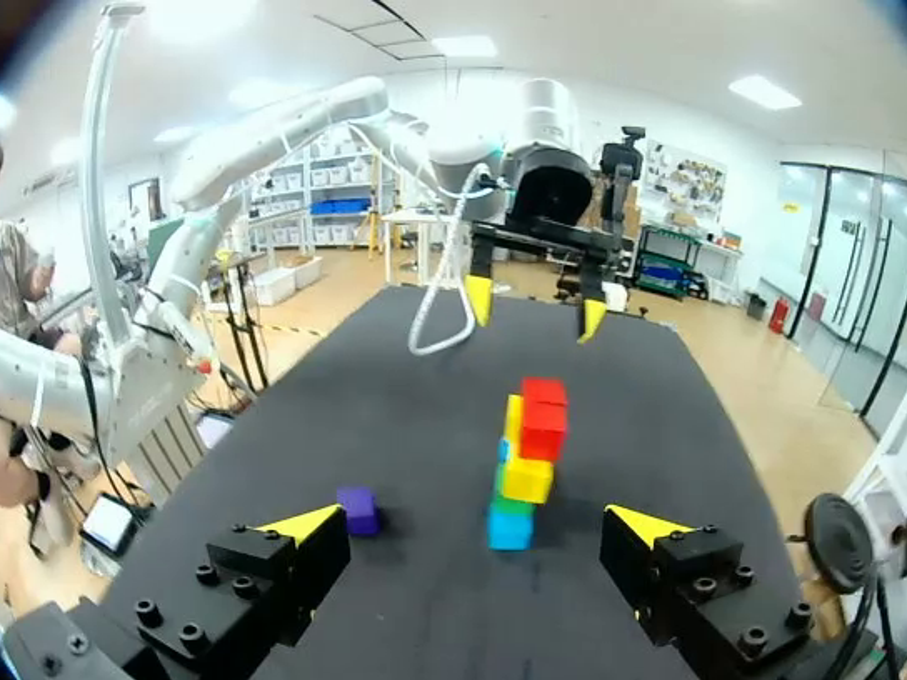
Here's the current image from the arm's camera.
Going to the purple cube at (x=355, y=499) after the red cube at (x=546, y=424), would the gripper head left or right? left
If the photo were rotated 180 degrees, would the red cube at (x=546, y=424) be to the right or left of the purple cube at (x=355, y=499)? left
